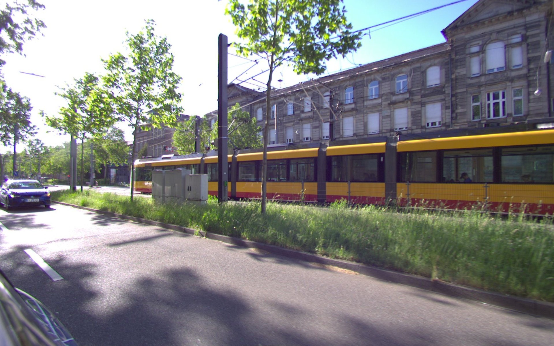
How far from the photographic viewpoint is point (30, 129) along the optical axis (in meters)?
37.7

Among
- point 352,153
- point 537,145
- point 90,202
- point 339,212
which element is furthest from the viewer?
point 352,153

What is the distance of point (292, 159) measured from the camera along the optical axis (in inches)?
735

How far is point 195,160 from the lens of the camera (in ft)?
70.9

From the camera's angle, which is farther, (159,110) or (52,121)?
(52,121)

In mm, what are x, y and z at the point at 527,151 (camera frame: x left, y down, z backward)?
(-8621, -665, -9722)

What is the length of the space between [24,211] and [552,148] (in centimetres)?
1904

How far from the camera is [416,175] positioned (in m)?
11.8

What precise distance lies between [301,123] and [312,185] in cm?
3114

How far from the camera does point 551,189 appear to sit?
9.24 metres

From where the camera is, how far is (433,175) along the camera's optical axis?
1138 centimetres

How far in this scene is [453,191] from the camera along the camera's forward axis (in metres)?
10.9

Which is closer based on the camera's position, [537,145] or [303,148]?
[537,145]

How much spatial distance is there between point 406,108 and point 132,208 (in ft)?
109

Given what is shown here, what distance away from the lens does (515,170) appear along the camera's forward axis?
9848 millimetres

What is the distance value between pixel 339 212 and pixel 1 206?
1524 cm

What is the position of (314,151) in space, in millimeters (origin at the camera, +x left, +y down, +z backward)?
(-2177, -1059, -14978)

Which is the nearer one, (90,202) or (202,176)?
(202,176)

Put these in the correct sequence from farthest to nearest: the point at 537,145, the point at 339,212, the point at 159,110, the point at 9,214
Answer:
1. the point at 159,110
2. the point at 537,145
3. the point at 9,214
4. the point at 339,212

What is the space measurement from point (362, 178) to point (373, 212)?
6558mm

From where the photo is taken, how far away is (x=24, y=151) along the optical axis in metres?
72.8

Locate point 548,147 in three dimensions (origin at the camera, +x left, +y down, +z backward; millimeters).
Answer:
(-9011, -789, -9395)

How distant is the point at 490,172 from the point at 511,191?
0.86 metres
